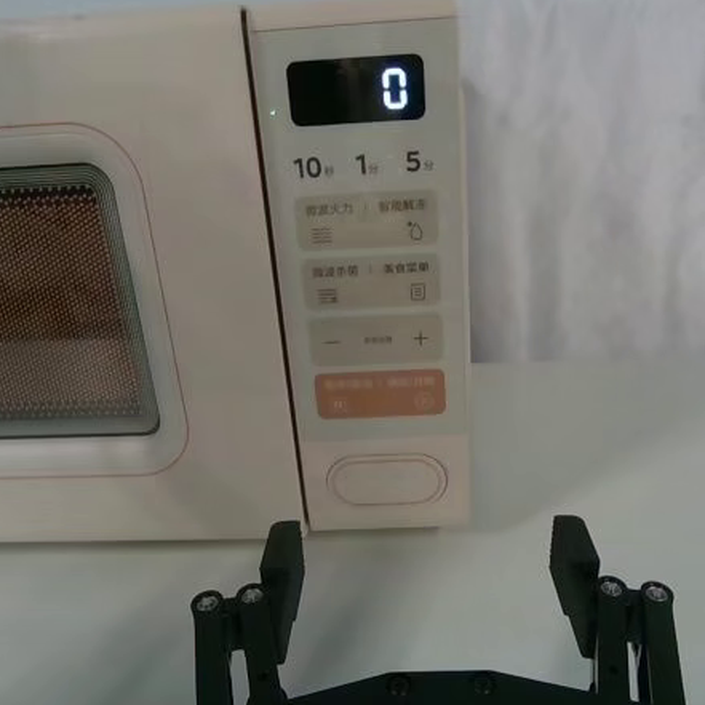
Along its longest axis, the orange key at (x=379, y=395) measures 0.06 meters.
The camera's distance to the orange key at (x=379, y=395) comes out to 0.29 meters.
